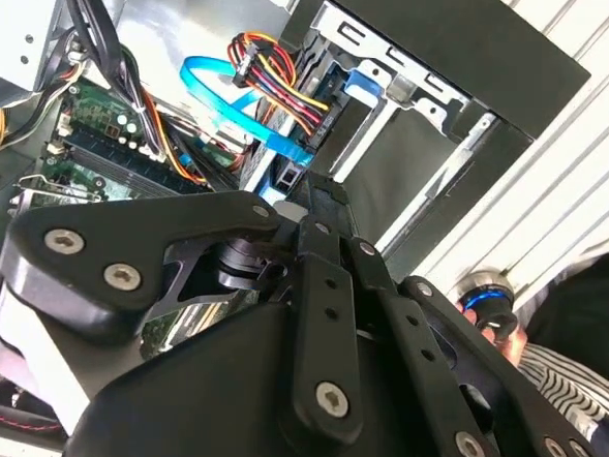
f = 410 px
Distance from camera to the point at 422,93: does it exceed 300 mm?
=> no
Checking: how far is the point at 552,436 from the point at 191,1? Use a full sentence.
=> Measured in 3D, the distance from the point at 552,436 to the point at 191,1 is 342 mm.
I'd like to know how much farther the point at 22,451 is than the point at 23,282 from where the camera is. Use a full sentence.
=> Seen from the camera, the point at 22,451 lies further off than the point at 23,282 by about 257 mm.
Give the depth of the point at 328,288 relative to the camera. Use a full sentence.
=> The picture puts the point at 328,288 at a depth of 89 mm.
